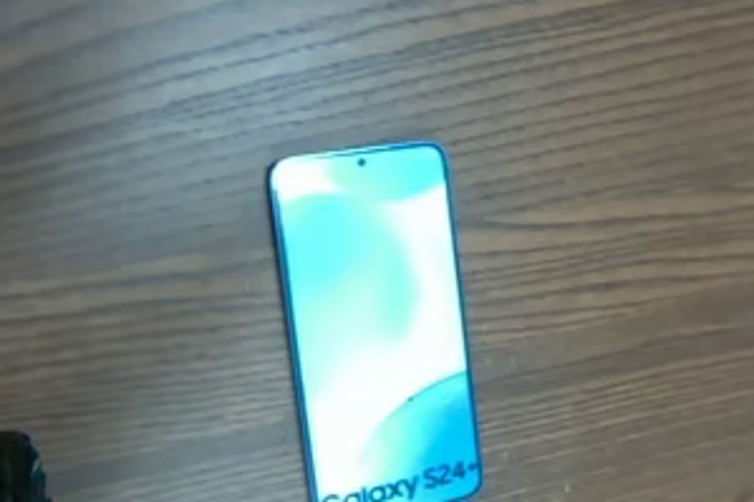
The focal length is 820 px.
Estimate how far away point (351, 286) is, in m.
0.34
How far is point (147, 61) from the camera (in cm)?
31.3
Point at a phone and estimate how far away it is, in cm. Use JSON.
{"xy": [361, 205], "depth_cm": 33.8}
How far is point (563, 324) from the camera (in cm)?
38.5
